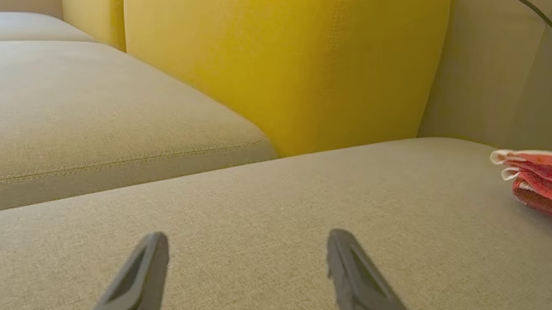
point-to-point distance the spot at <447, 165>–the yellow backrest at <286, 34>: 37.3 cm
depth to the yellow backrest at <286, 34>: 75.9 cm
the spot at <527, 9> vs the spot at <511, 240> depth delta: 36.2 cm
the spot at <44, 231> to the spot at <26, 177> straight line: 24.4 cm
